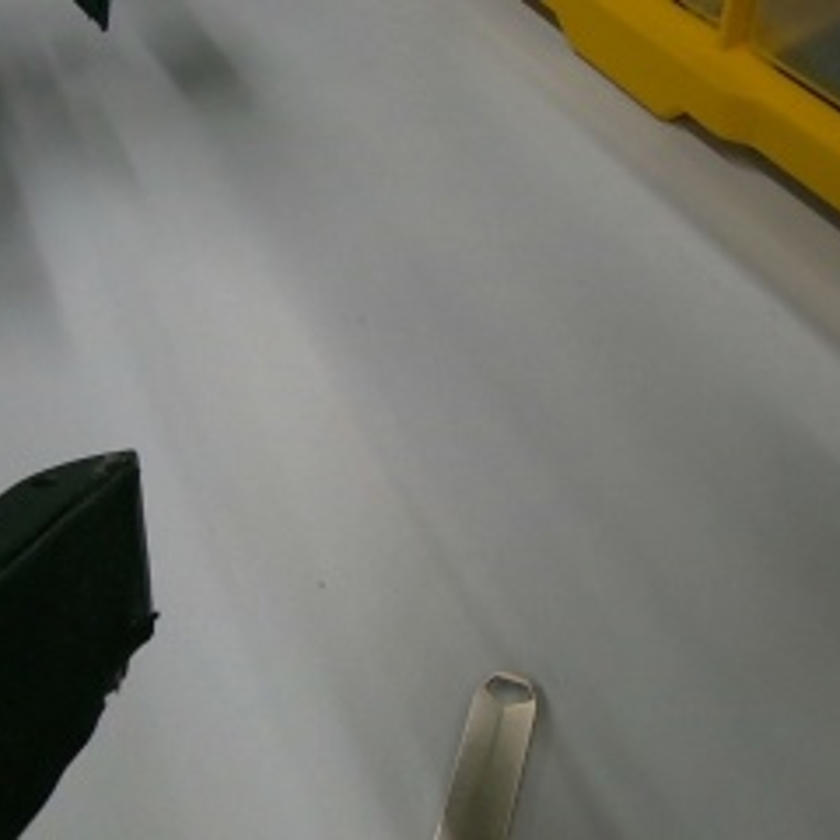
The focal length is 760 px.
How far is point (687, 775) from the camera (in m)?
0.136
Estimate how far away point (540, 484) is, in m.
0.172
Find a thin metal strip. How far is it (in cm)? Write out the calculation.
Position in the image: (491, 754)
Opposite edges: (460, 751), (524, 769)
Span in pixels = √((524 − 460)² + (769 − 751)²) = 66 px
Real span ≈ 1.2 cm
Depth = focal length × real span ÷ span in pixels = 760 × 1.2 ÷ 66 = 13.8 cm
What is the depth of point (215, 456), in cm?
18.7
